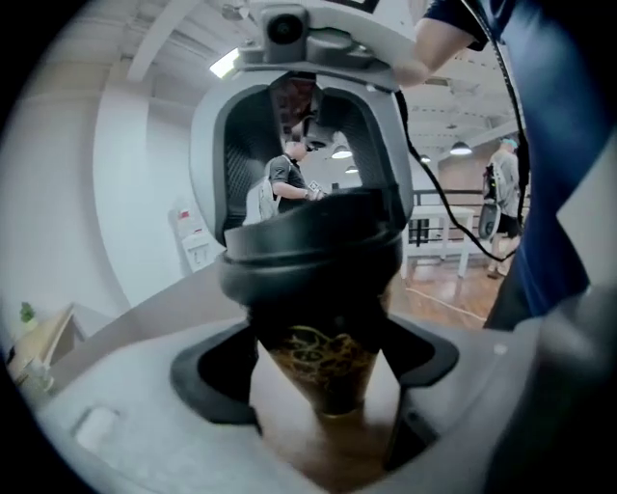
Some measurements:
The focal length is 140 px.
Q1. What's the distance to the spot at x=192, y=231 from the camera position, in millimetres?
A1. 1221 mm

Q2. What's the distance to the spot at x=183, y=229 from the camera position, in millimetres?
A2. 1164 mm

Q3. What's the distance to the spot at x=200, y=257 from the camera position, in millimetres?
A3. 1259 mm

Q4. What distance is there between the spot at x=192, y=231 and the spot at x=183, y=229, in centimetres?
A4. 9.1 cm

